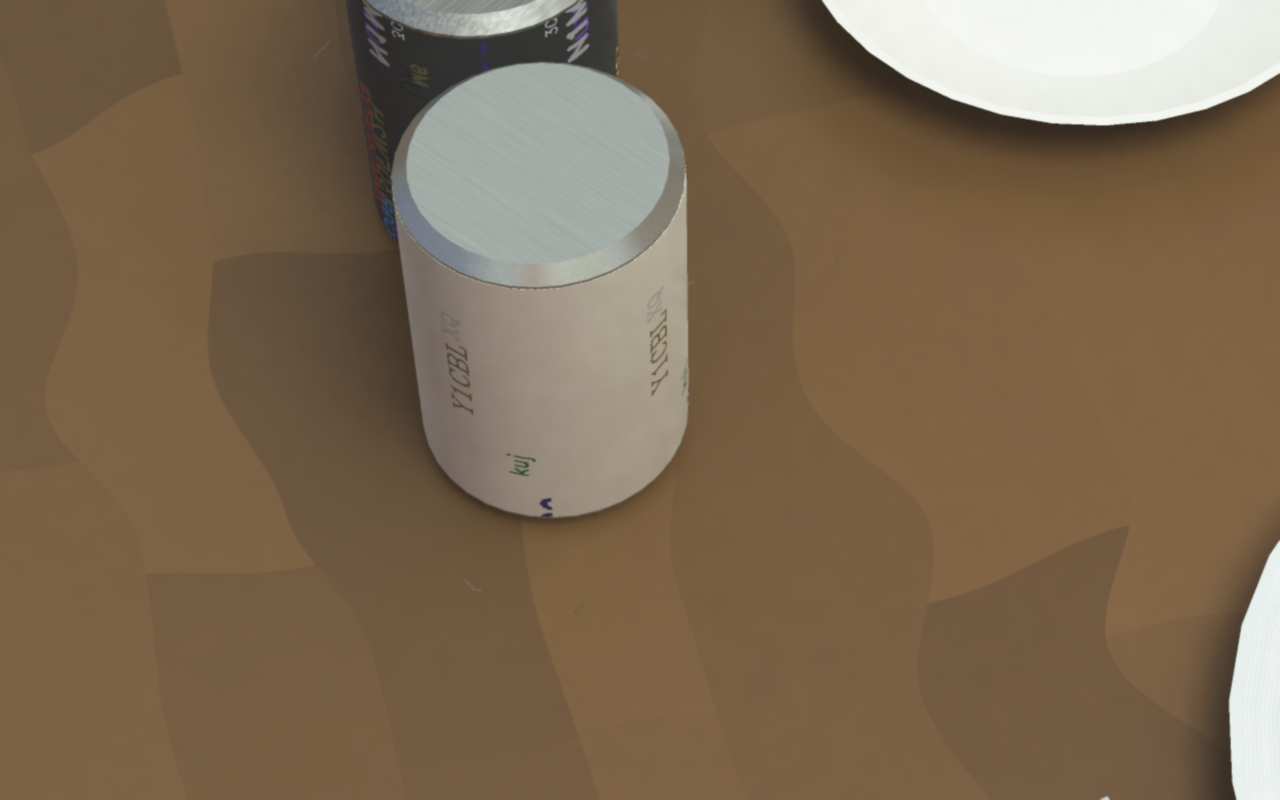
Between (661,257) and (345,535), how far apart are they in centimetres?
13.2

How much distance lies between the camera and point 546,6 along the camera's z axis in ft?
2.561

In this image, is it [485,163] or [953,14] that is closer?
[485,163]

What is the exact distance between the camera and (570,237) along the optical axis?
73.2cm

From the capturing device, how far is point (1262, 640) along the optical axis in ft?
2.502

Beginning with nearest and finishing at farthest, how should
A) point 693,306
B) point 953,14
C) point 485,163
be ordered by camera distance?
point 485,163 < point 693,306 < point 953,14

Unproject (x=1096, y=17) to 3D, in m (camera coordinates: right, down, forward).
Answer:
(0.140, -0.117, 0.916)

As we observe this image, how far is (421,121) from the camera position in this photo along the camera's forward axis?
0.756 metres

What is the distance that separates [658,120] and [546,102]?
0.096ft

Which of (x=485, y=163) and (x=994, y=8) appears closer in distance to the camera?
(x=485, y=163)

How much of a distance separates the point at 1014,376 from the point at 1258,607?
0.109 m

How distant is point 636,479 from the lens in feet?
2.656

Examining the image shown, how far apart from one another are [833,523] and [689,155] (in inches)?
5.42

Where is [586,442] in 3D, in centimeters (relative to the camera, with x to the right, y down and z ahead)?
(-1.4, 1.1, 78.5)

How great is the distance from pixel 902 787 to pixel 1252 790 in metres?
0.089

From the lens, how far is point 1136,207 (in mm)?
877

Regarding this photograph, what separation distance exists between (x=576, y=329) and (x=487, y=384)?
0.035m

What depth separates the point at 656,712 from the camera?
30.70 inches

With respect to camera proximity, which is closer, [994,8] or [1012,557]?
[1012,557]

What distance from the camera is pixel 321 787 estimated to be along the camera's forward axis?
2.522 feet

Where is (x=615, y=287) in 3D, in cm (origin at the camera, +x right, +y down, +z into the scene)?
(-0.6, -2.8, 73.7)

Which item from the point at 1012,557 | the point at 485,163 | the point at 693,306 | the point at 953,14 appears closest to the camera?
the point at 485,163

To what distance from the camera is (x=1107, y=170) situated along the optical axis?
885 millimetres
